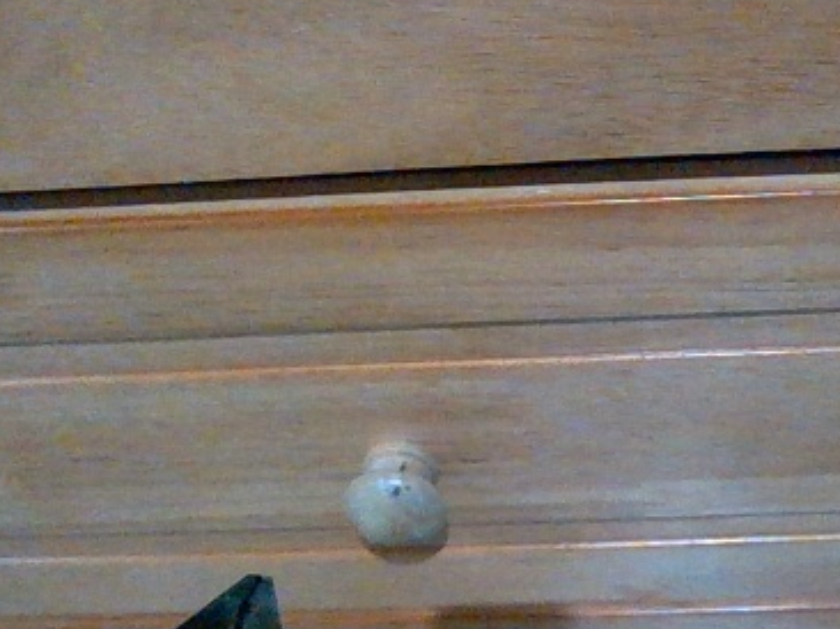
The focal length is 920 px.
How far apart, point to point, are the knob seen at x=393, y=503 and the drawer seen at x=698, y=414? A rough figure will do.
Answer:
8 centimeters
